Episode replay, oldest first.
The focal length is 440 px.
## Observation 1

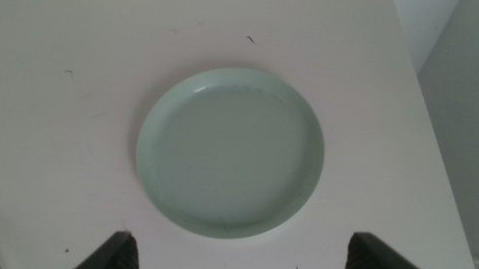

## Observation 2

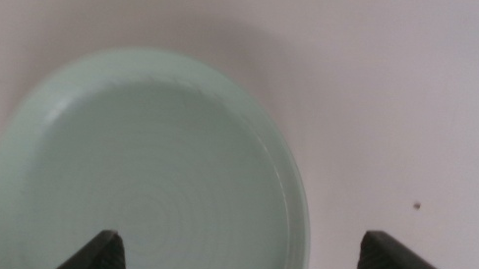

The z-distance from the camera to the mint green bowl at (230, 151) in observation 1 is 46.2 cm.
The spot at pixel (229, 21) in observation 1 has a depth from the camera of 54.0 cm.
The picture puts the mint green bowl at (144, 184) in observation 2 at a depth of 25.1 cm.
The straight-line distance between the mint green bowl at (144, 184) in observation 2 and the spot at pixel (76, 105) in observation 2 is 6.0 cm.
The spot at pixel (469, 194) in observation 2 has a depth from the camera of 22.7 cm.
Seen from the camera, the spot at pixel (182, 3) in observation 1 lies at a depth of 55.6 cm.
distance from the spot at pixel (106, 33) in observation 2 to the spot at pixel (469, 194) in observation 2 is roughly 21.8 cm
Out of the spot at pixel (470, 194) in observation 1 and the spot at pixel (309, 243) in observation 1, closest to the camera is the spot at pixel (309, 243) in observation 1.
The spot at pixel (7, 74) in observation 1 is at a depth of 52.0 cm.
